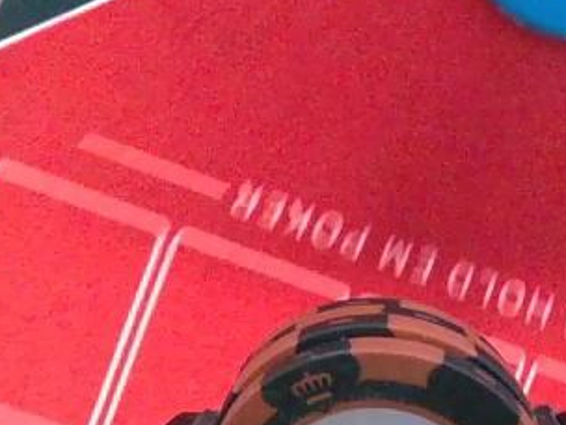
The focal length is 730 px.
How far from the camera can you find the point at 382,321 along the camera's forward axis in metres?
0.084

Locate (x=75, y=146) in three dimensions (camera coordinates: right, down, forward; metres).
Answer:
(-0.039, -0.013, 0.143)

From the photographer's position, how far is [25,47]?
0.143 m

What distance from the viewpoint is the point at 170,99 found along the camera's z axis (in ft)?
0.466

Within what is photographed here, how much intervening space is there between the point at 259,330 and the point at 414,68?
0.059m

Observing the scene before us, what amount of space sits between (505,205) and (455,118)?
0.78 inches

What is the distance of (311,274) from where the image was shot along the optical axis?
14.2 cm

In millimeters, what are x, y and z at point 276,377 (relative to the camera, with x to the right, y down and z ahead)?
(-1, 18, 81)

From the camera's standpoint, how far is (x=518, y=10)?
13.4cm

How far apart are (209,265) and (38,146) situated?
0.130 ft

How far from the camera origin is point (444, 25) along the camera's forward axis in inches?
5.44

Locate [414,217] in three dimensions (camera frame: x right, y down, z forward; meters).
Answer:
(0.026, 0.001, 0.140)

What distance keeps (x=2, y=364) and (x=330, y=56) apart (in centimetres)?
8.6

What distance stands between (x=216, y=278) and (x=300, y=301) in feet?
0.055

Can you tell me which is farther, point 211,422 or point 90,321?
point 90,321

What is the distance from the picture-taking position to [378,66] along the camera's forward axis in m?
0.139

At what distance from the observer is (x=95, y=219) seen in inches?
5.66

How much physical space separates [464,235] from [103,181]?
0.231 feet

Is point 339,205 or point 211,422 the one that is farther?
point 339,205

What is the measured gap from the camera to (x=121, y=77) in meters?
0.142

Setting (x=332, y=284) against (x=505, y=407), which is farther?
(x=332, y=284)
